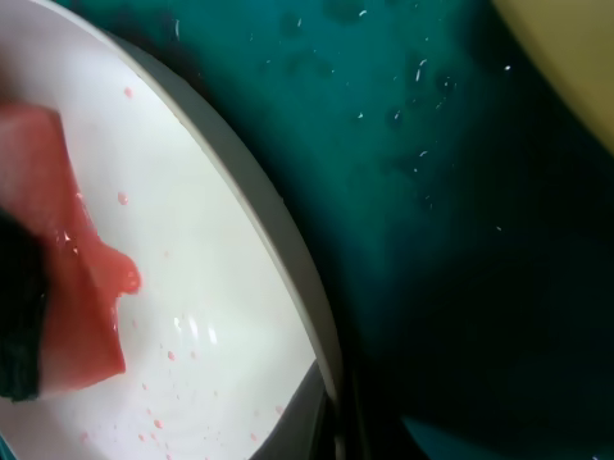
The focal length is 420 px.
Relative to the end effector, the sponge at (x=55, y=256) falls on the left.
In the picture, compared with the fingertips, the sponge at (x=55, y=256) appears higher.
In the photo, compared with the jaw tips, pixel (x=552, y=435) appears lower.
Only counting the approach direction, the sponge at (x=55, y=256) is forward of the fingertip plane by 1.6 in.
